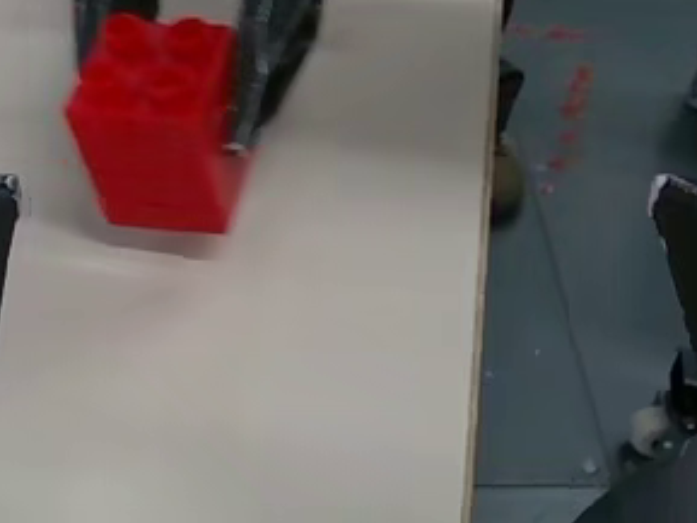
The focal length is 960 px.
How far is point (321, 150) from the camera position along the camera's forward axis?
25.8 cm

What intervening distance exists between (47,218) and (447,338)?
10.4 cm

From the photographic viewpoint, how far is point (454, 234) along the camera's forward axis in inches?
9.39

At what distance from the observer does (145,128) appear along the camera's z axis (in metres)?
0.195

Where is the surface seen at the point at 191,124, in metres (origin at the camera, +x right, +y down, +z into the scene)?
(-0.032, -0.029, 0.194)

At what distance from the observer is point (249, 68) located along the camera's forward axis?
209mm

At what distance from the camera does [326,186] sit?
0.248 m

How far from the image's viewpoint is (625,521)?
1.455 ft

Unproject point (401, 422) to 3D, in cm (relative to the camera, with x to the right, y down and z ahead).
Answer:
(1.1, 3.3, 20.4)

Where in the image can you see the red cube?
[157,124]

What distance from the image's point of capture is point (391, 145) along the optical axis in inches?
10.21

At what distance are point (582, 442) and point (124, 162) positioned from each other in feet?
2.899

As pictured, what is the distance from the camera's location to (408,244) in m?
0.236

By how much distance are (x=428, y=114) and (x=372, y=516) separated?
12.2 cm
